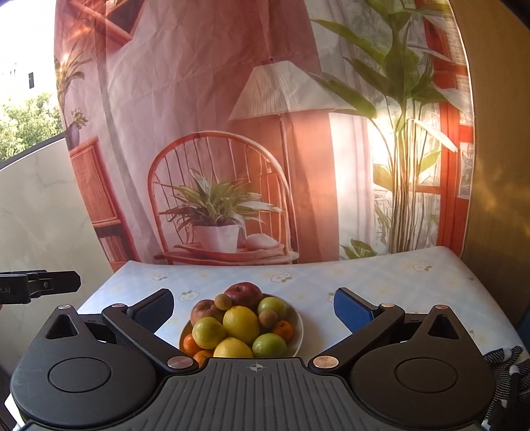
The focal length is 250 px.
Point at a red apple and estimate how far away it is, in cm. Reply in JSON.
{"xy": [245, 293], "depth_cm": 39.1}
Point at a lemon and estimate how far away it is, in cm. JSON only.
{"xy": [240, 321], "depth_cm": 33.5}
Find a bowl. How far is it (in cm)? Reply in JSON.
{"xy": [293, 318], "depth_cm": 36.9}
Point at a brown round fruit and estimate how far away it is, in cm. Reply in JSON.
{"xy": [223, 303], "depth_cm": 37.1}
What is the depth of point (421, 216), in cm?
52.0
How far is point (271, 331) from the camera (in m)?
0.345
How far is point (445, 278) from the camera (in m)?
0.374
